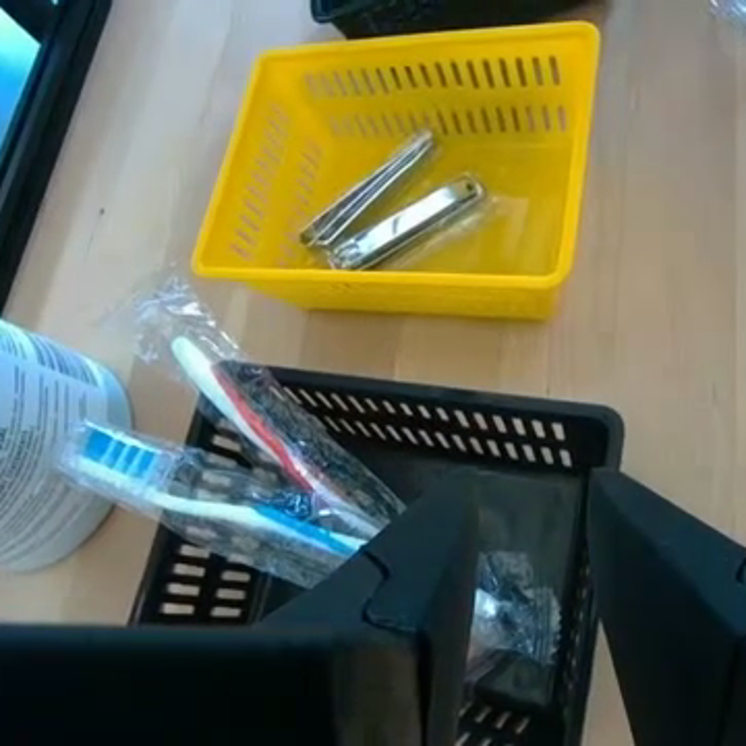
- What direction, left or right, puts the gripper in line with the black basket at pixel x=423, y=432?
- Left.
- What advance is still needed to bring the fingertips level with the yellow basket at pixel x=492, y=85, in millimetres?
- 215 mm.
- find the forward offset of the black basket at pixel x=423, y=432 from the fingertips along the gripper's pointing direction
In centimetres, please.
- 14 cm.
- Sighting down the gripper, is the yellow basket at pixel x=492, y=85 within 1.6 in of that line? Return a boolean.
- False
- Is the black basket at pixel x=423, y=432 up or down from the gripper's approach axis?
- Down.
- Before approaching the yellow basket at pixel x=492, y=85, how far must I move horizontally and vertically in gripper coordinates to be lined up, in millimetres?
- 1 mm to the left, 76 mm up.
